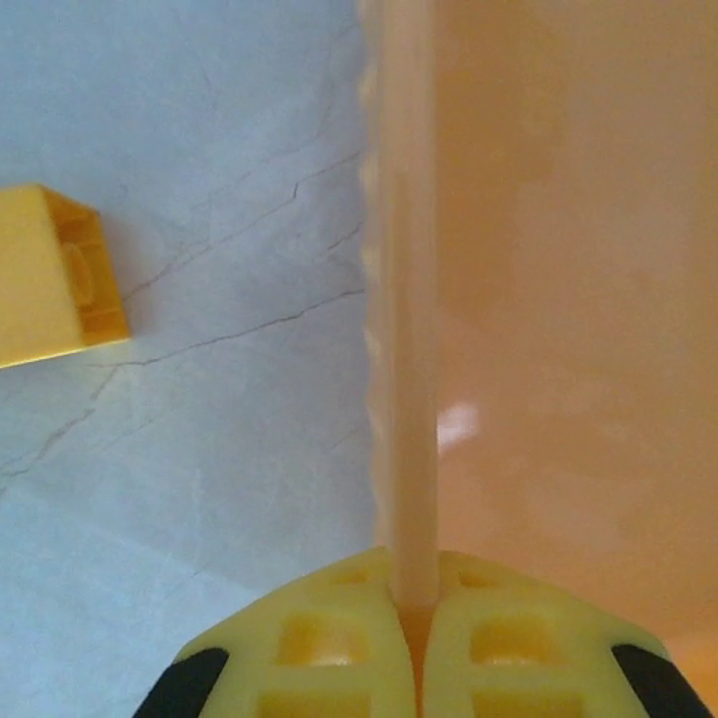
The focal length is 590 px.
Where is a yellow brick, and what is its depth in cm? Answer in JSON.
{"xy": [18, 286], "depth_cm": 10.6}
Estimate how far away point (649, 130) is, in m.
0.16
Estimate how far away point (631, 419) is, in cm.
16.3
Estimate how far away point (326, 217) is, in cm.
14.6
